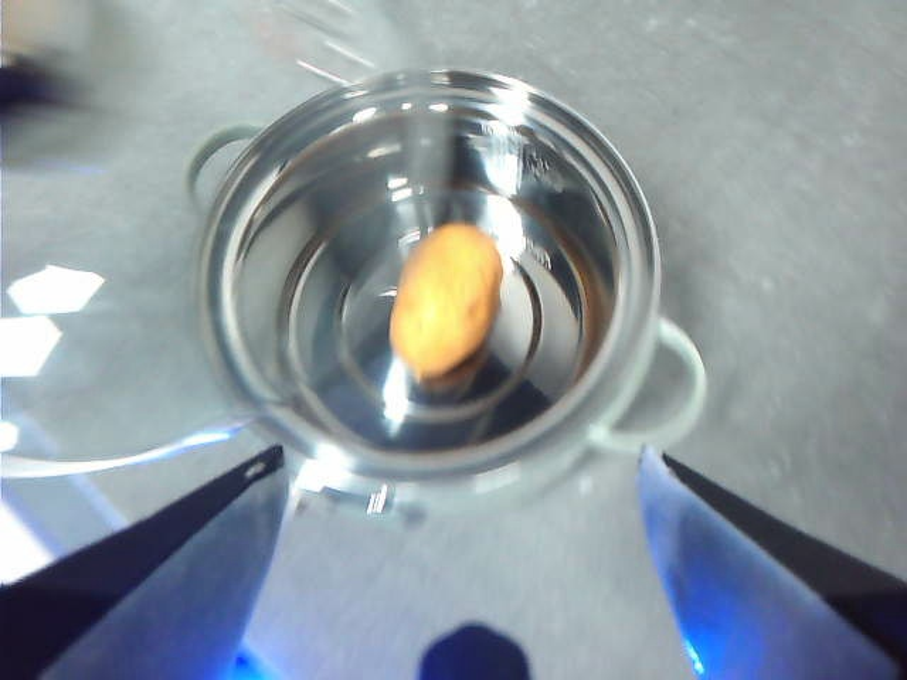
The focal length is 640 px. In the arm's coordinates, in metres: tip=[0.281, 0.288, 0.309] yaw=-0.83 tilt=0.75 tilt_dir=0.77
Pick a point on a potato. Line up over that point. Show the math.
Potato: at (444, 302)
Where the gripper would land: (470, 550)
Offset right in the image ~ -0.015 m
Offset up in the image ~ 0.120 m
Image right, in the arm's axes = (cos(yaw), sin(yaw)) = (cos(-0.83), sin(-0.83)) = (0.675, -0.738)
Image up, in the arm's axes = (-sin(yaw), cos(yaw)) = (0.738, 0.675)
Move = offset right * image right + offset up * image up = -0.015 * (0.675, -0.738) + 0.120 * (0.738, 0.675) = (0.078, 0.092) m
New position = tip + move = (0.281, 0.288) + (0.078, 0.092) = (0.359, 0.380) m
Length of the move = sqrt(0.078**2 + 0.092**2) = 0.121 m
Lined up before moving (within 0.02 m)? 0.121 >= 0.02, so no
